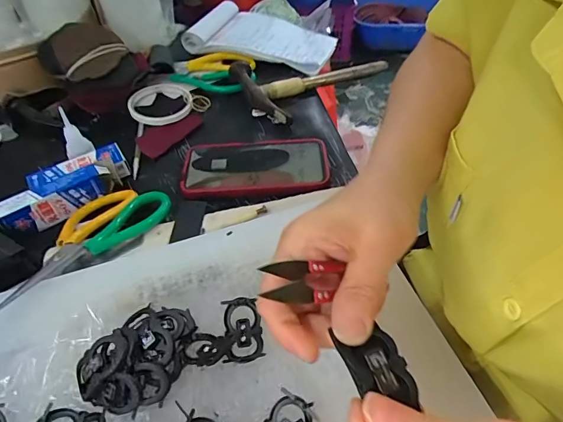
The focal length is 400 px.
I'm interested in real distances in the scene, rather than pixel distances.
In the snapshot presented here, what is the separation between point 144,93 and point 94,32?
0.10m

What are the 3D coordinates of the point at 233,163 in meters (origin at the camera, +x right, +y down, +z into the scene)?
(-0.057, -0.056, 0.474)

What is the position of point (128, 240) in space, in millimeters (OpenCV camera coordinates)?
(-144, 28, 378)

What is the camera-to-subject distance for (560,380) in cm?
21.7

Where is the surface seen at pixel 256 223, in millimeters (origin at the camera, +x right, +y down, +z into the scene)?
(-23, 12, 366)

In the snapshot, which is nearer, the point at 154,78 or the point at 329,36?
the point at 154,78

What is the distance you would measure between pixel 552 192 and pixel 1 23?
70.6 cm

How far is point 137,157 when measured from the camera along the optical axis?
1.614 feet

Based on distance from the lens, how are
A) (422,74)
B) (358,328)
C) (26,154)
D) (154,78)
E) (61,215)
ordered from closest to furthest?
(358,328)
(422,74)
(61,215)
(26,154)
(154,78)

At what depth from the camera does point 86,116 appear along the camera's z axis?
54.9 cm

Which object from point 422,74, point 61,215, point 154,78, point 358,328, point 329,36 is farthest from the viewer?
point 329,36

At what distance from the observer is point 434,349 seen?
311 millimetres

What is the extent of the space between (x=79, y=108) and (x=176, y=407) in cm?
43.7

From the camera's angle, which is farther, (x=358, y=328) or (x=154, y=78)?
(x=154, y=78)

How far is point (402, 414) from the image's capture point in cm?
17.3

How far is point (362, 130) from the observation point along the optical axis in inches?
45.12

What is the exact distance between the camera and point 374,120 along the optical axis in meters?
1.96

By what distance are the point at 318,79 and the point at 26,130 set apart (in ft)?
1.35

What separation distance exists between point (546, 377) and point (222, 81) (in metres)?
0.54

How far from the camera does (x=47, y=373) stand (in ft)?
0.91

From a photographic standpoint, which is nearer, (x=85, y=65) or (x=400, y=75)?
(x=400, y=75)

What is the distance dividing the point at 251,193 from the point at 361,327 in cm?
27.3

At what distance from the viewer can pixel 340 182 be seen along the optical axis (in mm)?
461
